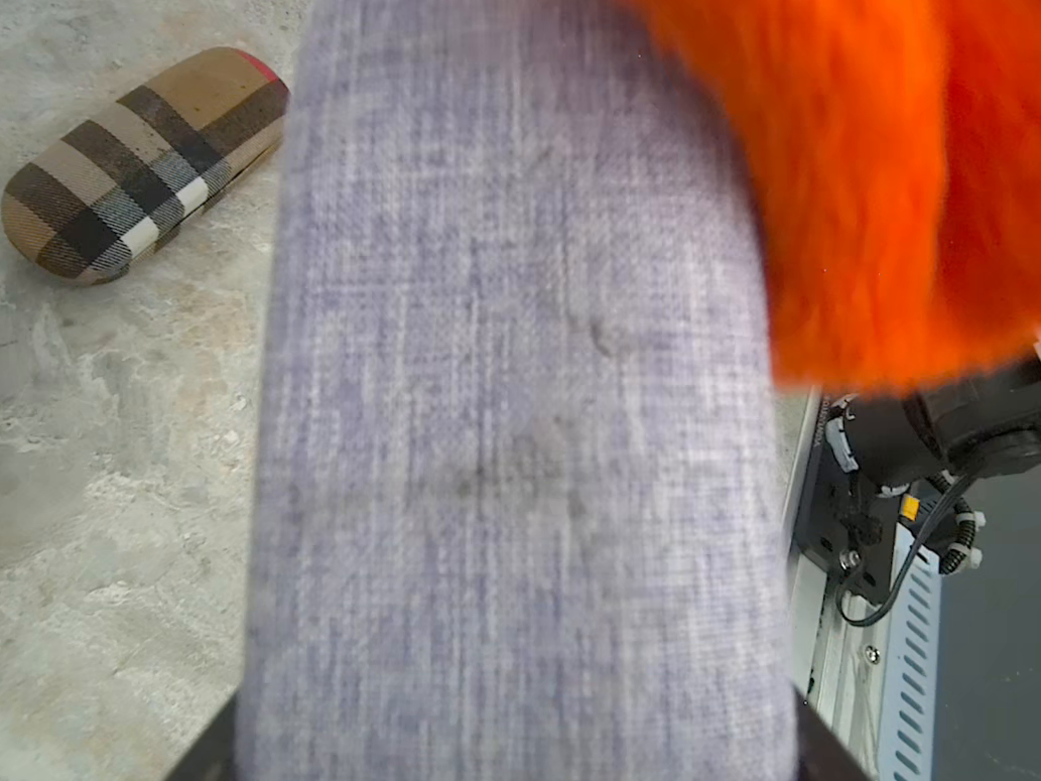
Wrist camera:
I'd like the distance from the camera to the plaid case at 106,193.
~31.3 centimetres.
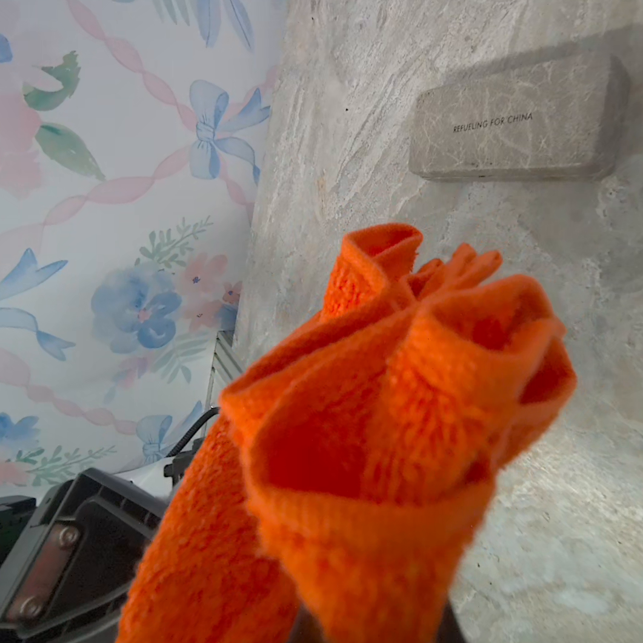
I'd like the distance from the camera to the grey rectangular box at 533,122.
~27.1 centimetres.
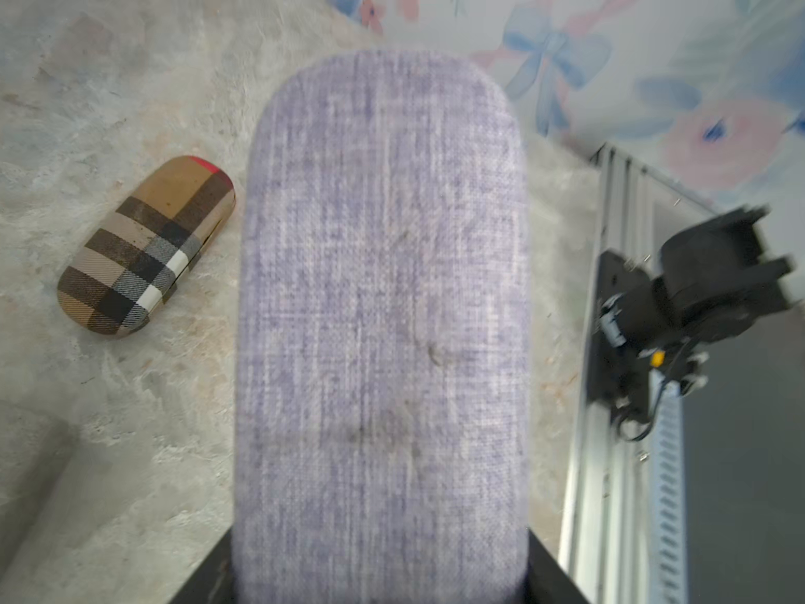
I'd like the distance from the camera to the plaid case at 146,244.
~26.3 centimetres.
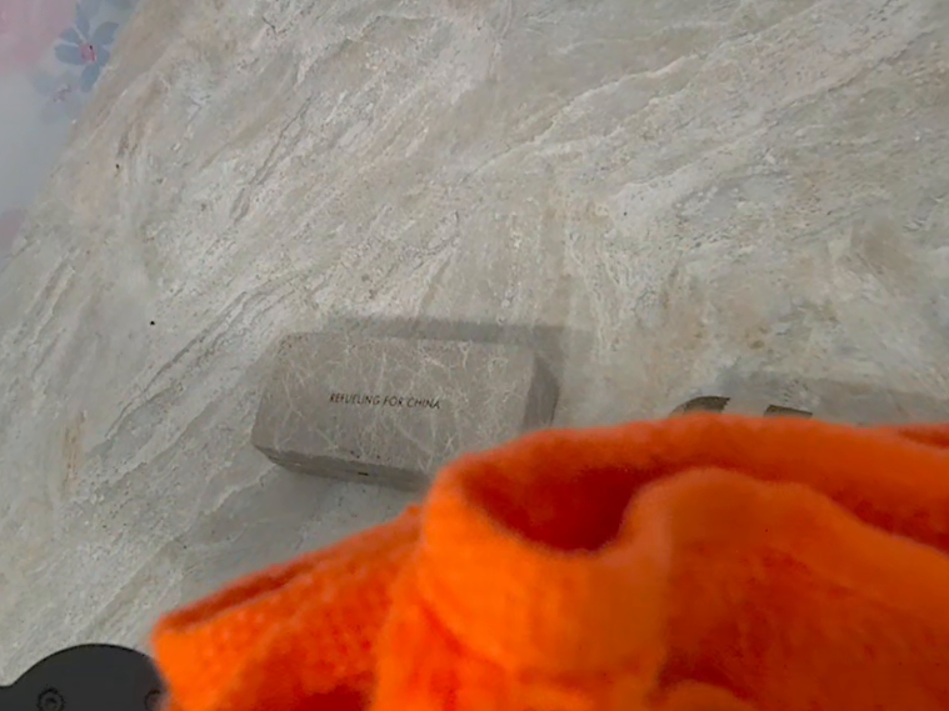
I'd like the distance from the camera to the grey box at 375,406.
~42.2 centimetres.
